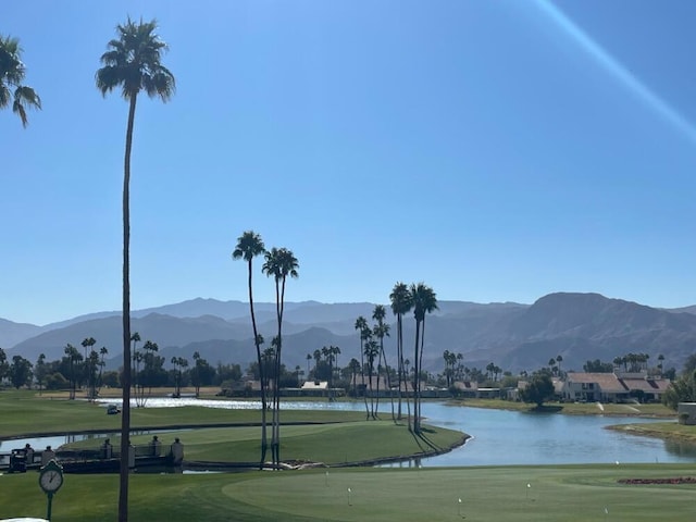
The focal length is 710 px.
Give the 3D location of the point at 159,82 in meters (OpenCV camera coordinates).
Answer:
(-8.35, -7.92, 31.58)

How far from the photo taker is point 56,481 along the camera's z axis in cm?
2164

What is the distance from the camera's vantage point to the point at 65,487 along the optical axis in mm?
38000

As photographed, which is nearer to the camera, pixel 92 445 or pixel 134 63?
pixel 134 63

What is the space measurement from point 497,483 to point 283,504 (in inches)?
547

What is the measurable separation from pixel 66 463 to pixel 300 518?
3324cm

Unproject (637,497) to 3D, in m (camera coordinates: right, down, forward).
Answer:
(13.89, 11.34, 34.19)

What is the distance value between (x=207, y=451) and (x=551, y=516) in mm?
47525

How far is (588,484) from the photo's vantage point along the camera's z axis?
40688 millimetres

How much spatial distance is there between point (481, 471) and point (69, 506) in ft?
91.6

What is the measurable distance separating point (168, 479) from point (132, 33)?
25.7 meters

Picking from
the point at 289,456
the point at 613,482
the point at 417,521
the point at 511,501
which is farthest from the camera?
the point at 289,456

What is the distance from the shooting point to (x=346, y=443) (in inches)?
3135

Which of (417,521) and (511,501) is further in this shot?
(511,501)

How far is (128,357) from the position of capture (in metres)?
29.4

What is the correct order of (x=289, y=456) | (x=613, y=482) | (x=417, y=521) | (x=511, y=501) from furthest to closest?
(x=289, y=456) > (x=613, y=482) > (x=511, y=501) > (x=417, y=521)

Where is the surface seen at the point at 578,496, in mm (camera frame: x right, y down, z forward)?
(11318, 11586, 35094)

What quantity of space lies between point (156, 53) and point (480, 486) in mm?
28013

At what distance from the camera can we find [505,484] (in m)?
40.4

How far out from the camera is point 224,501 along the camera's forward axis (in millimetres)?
34000

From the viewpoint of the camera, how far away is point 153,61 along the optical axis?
31.2 metres

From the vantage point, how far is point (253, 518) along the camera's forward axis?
30.1 metres

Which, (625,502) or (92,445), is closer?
(625,502)
